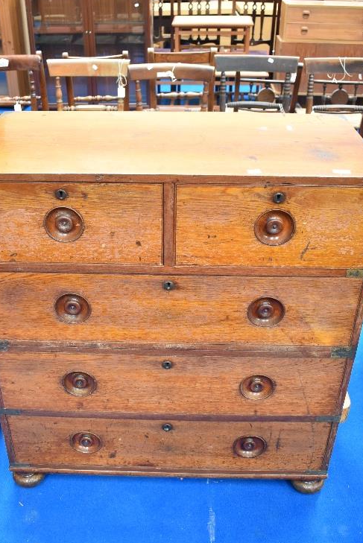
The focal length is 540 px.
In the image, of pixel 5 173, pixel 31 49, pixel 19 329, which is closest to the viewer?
pixel 5 173

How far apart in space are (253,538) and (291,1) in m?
4.63

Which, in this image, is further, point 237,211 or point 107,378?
point 107,378

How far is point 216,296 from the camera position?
137cm

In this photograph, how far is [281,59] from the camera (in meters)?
2.94

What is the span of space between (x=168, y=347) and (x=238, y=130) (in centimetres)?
64

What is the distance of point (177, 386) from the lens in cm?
153

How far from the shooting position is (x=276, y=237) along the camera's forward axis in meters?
1.29

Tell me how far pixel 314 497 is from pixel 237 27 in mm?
4385

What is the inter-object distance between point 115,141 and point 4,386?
2.49ft

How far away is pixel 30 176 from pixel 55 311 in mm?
382

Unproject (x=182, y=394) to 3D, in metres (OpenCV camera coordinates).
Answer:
(0.00, 0.35, 1.54)

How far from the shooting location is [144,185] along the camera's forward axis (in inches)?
47.9

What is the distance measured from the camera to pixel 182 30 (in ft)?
18.1

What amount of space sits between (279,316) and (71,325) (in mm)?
547

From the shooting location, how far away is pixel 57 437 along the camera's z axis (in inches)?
64.8

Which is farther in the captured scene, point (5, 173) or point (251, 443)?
point (251, 443)

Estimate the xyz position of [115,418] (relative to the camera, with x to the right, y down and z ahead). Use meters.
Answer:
(-0.20, 0.44, 1.60)

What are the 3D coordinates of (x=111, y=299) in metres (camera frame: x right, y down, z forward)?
(-0.18, 0.07, 1.38)

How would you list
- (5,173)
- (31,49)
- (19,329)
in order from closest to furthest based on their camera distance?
(5,173) < (19,329) < (31,49)

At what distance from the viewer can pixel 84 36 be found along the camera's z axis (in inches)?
213

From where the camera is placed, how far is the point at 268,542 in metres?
1.64

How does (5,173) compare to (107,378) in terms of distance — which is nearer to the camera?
(5,173)
